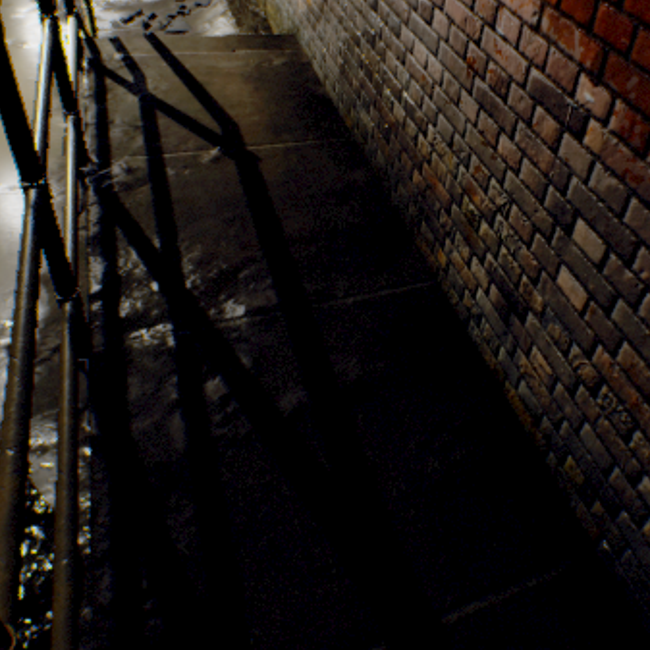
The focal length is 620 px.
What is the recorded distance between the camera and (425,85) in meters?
2.43

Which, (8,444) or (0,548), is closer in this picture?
(0,548)

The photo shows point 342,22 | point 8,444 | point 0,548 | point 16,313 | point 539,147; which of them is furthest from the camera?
point 342,22

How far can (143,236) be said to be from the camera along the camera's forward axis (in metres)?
2.91

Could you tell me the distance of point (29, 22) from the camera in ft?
21.7

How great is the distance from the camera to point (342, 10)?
3.28 m

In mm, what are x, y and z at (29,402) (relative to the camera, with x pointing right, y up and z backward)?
(-586, -139, -1452)

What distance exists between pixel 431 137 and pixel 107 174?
1.66 meters

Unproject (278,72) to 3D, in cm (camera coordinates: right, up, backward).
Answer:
(-31, 171, -407)

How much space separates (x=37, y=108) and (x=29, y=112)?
12.0 ft

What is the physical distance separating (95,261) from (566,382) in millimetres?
1972

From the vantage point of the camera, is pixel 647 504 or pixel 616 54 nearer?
pixel 616 54

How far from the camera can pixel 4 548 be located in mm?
1239

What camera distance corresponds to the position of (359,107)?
3329 mm

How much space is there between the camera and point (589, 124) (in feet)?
4.84

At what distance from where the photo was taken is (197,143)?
11.3ft

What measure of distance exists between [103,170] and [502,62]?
217 centimetres

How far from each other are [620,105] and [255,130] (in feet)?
8.36

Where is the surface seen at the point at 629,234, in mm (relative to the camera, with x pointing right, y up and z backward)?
(767, 224, -1434)

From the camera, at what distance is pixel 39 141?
6.81 ft

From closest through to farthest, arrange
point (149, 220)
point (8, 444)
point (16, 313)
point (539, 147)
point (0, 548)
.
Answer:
1. point (0, 548)
2. point (8, 444)
3. point (16, 313)
4. point (539, 147)
5. point (149, 220)

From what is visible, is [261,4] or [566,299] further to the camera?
[261,4]

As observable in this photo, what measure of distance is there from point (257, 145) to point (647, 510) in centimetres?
266
